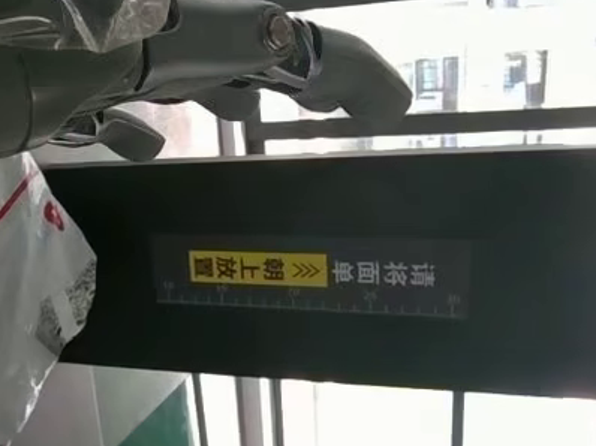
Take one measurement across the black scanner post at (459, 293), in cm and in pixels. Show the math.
Real size ≈ 14.3 cm
Edge pixels: (459, 151), (459, 389)
Size in the image = 389 - 151 = 238 px
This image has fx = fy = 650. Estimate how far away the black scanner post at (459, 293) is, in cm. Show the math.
Depth = focal length * real size / size in the image = 650 * 14.3 / 238 = 39.1 cm
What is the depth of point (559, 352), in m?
0.370
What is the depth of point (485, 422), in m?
1.765
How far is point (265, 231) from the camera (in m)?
0.413
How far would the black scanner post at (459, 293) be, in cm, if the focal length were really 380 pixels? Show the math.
Depth = focal length * real size / size in the image = 380 * 14.3 / 238 = 22.8 cm
